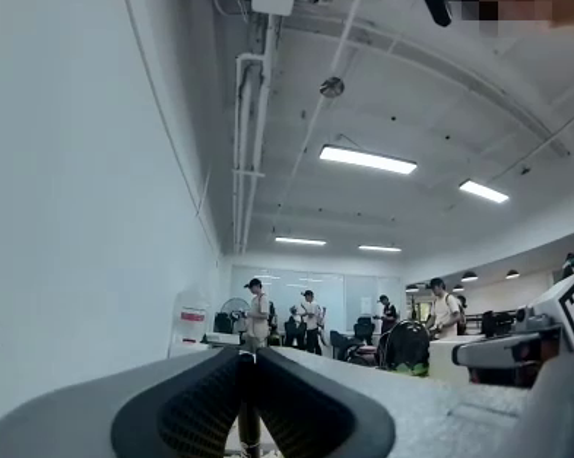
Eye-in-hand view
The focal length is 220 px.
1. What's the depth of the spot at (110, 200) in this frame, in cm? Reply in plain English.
The distance between the lens and the spot at (110, 200) is 65.0 cm.
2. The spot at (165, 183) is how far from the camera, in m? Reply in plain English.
The camera sees the spot at (165, 183) at a depth of 1.219 m.
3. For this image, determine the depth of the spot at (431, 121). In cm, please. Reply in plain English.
The distance from the camera to the spot at (431, 121) is 289.1 cm.
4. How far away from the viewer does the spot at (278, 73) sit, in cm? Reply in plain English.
The distance from the camera to the spot at (278, 73) is 228.9 cm.
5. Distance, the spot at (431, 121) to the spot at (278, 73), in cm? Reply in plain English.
The spot at (431, 121) and the spot at (278, 73) sit about 229.4 cm from each other.
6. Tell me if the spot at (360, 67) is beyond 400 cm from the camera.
Nope
